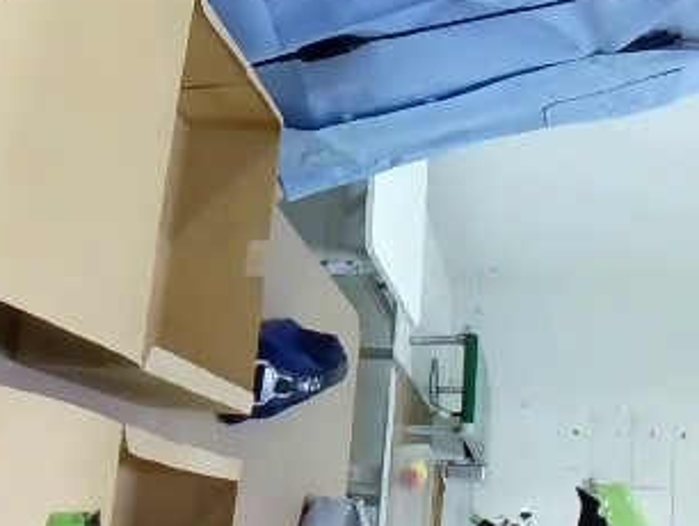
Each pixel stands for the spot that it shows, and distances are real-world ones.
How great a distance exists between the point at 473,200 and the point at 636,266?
942 millimetres

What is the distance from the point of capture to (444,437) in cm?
244.3

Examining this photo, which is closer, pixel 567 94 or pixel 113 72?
pixel 113 72

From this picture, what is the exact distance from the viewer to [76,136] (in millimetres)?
369

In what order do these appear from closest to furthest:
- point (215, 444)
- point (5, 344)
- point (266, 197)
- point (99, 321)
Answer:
point (99, 321)
point (5, 344)
point (266, 197)
point (215, 444)

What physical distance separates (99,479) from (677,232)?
3753 mm

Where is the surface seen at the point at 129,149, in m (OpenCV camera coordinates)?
(-0.114, -0.060, 0.418)

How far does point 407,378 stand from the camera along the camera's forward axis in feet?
7.492

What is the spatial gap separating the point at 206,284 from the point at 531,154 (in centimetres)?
298.5

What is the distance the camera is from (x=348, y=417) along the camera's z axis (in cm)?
119.9

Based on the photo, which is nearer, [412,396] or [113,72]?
[113,72]

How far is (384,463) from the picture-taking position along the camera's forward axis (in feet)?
6.800

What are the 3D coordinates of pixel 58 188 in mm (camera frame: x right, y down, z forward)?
(-130, -34, 355)

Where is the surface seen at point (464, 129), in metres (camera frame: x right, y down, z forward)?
(0.118, -0.136, 0.832)

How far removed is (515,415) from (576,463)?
390mm

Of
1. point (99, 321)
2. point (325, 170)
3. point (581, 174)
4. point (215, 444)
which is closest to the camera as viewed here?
point (99, 321)

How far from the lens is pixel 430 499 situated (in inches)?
98.08

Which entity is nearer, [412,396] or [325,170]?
[325,170]

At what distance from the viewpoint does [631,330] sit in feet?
13.206

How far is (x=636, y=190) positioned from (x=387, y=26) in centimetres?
305.3

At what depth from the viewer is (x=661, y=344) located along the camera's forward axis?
3.949 meters

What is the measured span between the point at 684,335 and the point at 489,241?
110.5 cm

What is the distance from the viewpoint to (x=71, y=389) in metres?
0.515
